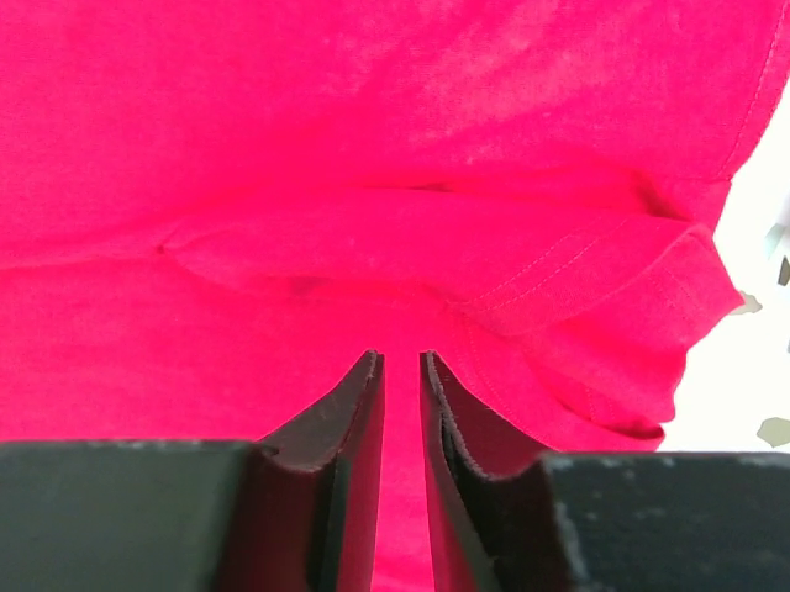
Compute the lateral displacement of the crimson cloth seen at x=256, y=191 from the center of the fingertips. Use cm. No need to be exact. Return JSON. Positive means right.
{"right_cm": -5}

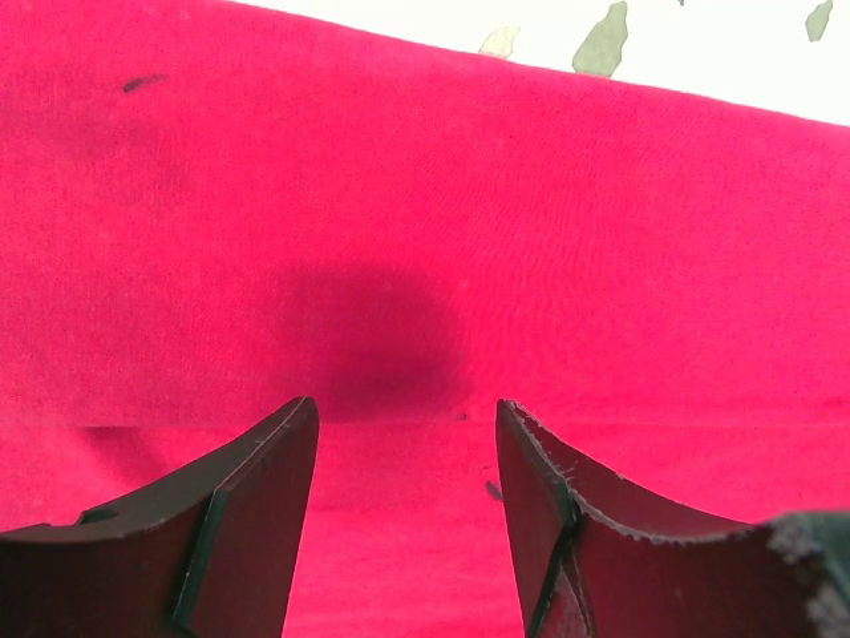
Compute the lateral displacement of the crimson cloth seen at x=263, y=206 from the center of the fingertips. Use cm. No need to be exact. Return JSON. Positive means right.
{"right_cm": -4}

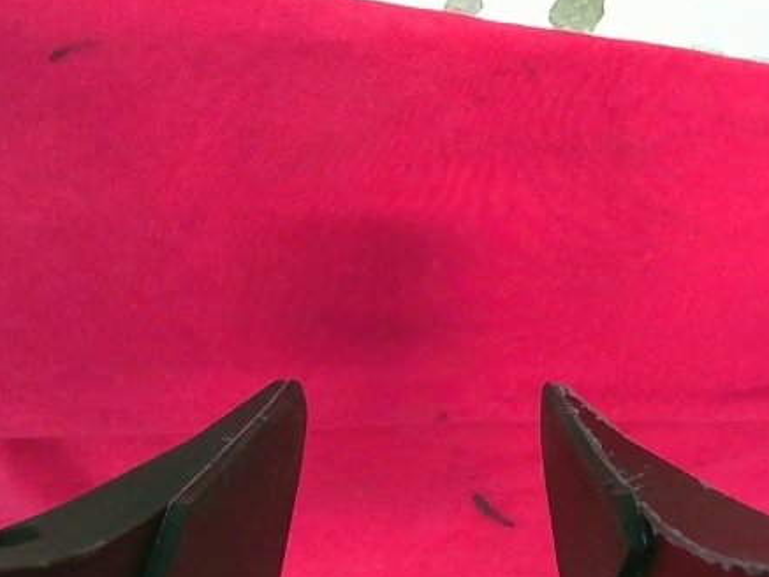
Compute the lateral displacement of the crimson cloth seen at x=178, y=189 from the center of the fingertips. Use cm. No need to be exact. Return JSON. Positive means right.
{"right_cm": -6}

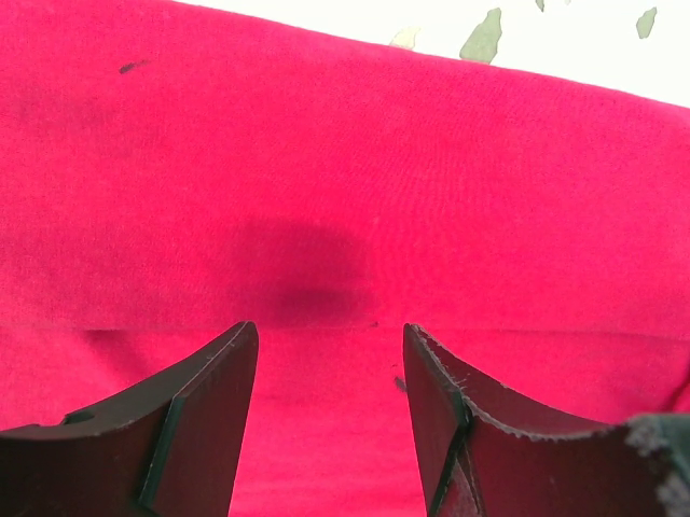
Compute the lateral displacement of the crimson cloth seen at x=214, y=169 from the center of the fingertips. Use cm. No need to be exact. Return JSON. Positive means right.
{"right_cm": -4}

